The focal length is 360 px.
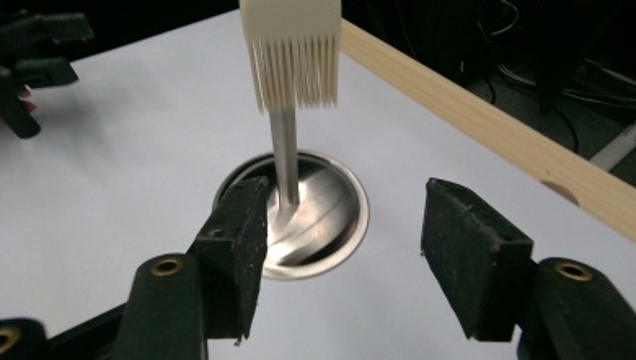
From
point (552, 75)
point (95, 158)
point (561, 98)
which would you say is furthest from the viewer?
point (561, 98)

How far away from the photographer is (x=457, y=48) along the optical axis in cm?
136.0

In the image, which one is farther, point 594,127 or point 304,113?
point 594,127

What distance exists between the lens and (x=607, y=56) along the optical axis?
1.741 m

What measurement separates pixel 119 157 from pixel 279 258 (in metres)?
0.209

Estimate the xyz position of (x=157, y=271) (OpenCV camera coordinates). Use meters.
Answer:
(-0.030, 0.017, 0.065)

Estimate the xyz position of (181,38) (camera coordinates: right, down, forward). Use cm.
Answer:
(-20.3, -21.1, 52.0)

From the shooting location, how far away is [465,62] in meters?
1.487

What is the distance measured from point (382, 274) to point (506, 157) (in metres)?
0.215

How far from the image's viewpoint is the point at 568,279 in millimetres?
64

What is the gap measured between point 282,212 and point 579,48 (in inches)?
51.25

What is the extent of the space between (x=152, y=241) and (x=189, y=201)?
0.050 meters

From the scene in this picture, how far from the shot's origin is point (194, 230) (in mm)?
323

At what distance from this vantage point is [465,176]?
36.4cm

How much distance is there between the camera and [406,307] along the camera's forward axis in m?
0.285

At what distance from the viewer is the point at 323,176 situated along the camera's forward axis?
35.3 centimetres

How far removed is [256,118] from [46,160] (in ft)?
0.736

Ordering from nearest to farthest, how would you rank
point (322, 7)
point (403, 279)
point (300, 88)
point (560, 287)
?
point (560, 287) < point (322, 7) < point (300, 88) < point (403, 279)

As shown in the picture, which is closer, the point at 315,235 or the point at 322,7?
the point at 322,7

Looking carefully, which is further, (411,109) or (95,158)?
(411,109)

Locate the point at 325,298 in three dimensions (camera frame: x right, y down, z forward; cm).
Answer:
(0.6, 9.7, 29.0)

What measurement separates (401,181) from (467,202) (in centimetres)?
28.0

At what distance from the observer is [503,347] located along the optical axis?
26.5 centimetres
